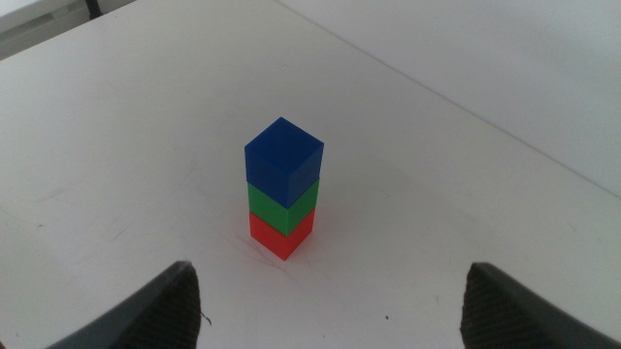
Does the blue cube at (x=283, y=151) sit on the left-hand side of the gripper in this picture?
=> Yes.
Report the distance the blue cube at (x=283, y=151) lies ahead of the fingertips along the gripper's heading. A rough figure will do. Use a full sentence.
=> The axial distance from the jaws to the blue cube at (x=283, y=151) is 25 cm.
